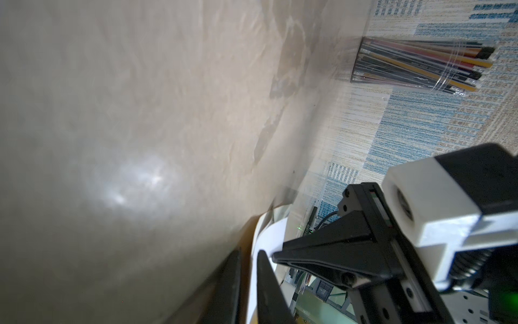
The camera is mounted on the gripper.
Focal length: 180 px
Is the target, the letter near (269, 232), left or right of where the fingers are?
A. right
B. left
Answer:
A.
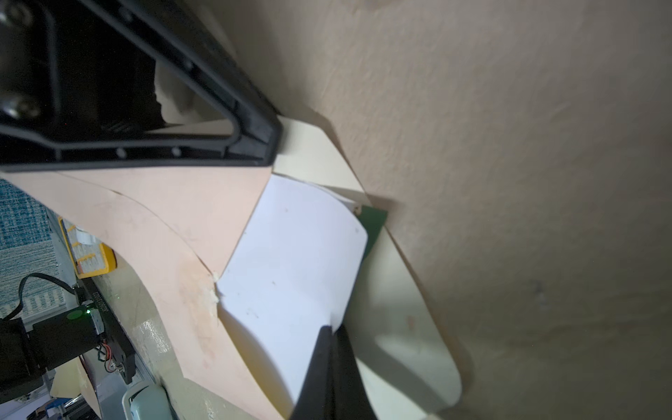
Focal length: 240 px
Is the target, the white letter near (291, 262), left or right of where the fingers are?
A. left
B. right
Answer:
A.
